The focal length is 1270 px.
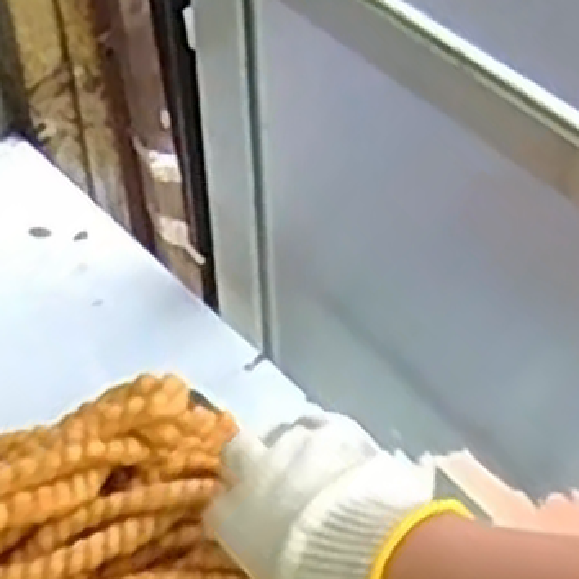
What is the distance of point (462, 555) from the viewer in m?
0.501

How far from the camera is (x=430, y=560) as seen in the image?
19.97 inches

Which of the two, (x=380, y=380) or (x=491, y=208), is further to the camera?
(x=380, y=380)

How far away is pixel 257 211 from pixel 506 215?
19.7 centimetres

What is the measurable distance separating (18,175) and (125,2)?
180 mm

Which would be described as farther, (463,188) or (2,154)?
(2,154)

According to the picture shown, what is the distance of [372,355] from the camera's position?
3.306ft

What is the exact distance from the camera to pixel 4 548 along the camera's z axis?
66.0cm

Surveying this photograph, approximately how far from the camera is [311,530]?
57.3 cm

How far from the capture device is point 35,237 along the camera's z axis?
1077mm

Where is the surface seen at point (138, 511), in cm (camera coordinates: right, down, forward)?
(-7.6, 11.2, 66.6)

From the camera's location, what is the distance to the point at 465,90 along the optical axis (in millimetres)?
659

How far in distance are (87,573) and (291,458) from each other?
0.403 ft

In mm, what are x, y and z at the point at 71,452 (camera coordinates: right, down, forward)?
(-109, 81, 657)

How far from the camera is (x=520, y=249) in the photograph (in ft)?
2.992

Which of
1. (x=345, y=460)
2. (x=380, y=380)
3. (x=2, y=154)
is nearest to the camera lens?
(x=345, y=460)

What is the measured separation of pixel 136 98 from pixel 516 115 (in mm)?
625

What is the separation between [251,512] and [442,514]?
0.113m

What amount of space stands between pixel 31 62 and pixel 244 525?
2.117ft

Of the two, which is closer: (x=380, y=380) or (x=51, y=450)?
(x=51, y=450)

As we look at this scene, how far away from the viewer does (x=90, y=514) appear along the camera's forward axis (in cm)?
66.1

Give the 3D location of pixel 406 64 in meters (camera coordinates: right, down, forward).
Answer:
(0.064, -0.124, 0.693)

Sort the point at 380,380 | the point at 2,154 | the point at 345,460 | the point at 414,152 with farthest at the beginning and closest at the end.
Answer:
the point at 2,154 > the point at 380,380 > the point at 414,152 > the point at 345,460
